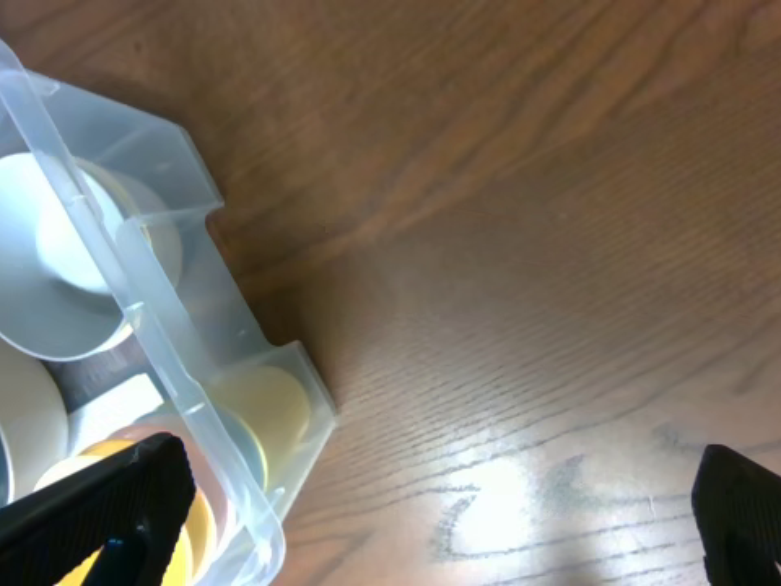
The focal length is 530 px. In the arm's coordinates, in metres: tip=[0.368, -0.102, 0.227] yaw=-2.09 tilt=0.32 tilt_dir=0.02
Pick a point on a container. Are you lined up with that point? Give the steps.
Container: at (46, 111)
Going straight down, the gripper lands at: (500, 287)
Gap right in the picture ≈ -0.180 m
Gap up in the picture ≈ 0.088 m
Picture right, in the arm's axes = (cos(yaw), sin(yaw)) = (cos(-2.09), sin(-2.09)) = (-0.496, -0.868)
Picture up, in the arm's axes = (-sin(yaw), cos(yaw)) = (0.868, -0.496)
Move = gap right * picture right + gap up * picture up = -0.180 * (-0.496, -0.868) + 0.088 * (0.868, -0.496) = (0.166, 0.113) m
Target = tip + move = (0.368, -0.102) + (0.166, 0.113) = (0.534, 0.011) m
Distance to move = sqrt(0.166^2 + 0.113^2) = 0.201 m
Lined up (within 0.02 m)? 0.201 >= 0.02, so no
